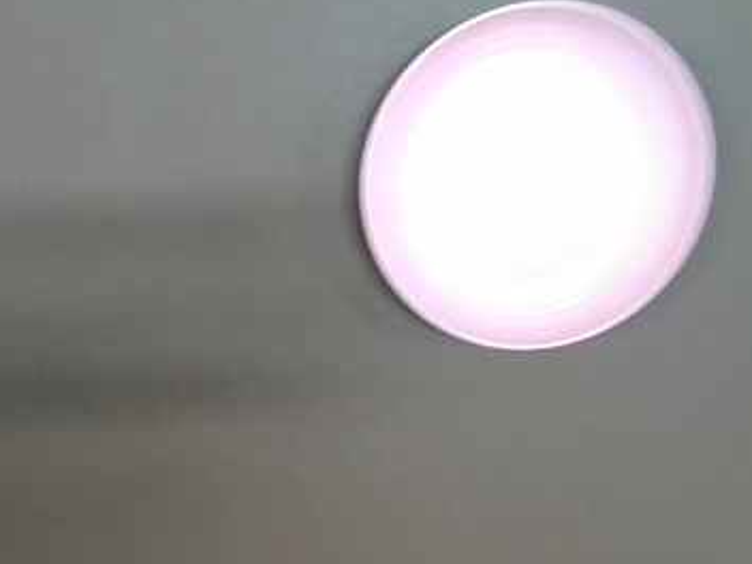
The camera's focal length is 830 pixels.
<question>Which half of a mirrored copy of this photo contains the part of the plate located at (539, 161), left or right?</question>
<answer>Left.</answer>
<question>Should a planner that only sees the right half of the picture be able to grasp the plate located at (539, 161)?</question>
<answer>Yes.</answer>
